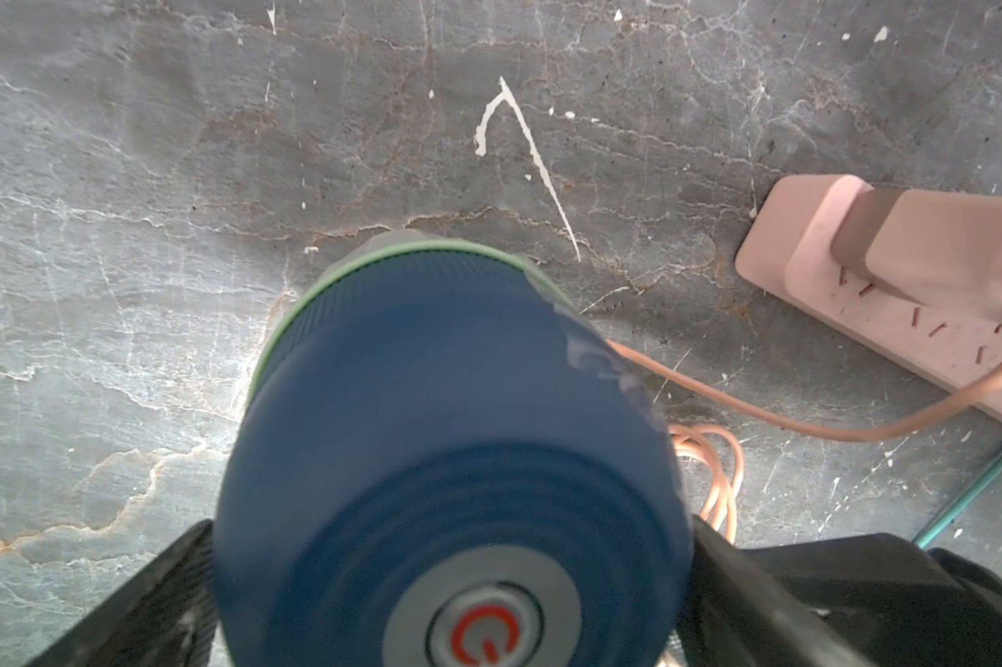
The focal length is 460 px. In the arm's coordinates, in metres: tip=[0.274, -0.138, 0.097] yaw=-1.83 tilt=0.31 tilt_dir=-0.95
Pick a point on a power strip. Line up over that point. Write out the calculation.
Power strip: at (950, 348)
Going straight down, the gripper lands at: (445, 549)
Error right in the image ≈ 0.222 m
Error up in the image ≈ 0.007 m
Image right, in the arm's axes = (cos(yaw), sin(yaw)) = (cos(-1.83), sin(-1.83)) = (-0.256, -0.967)
Image up, in the arm's axes = (-sin(yaw), cos(yaw)) = (0.967, -0.256)
Move = error right × image right + error up × image up = 0.222 × (-0.256, -0.967) + 0.007 × (0.967, -0.256) = (-0.050, -0.216) m
New position = tip + move = (0.274, -0.138) + (-0.050, -0.216) = (0.224, -0.354) m
Length of the move = √((-0.050)² + (-0.216)²) = 0.222 m
Lined up to begin with (within 0.02 m)? 0.222 ≥ 0.02, so no
